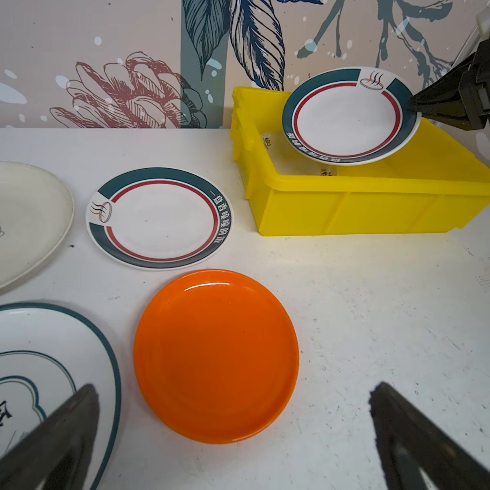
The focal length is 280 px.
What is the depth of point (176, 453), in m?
0.212
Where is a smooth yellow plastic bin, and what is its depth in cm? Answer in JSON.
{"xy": [421, 191], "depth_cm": 35.5}
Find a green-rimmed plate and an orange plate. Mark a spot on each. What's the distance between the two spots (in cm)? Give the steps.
Green-rimmed plate: at (348, 119), depth ≈ 40.4 cm
Orange plate: at (217, 341), depth ≈ 27.1 cm
Gap in the image plane ≈ 31.5 cm
Depth gap = 40.4 − 27.1 = 13.3 cm
Total distance = √(gap in the image plane² + depth gap²) = √(31.5² + 13.3²) = 34.2 cm
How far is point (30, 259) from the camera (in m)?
0.297
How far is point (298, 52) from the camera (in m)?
0.535
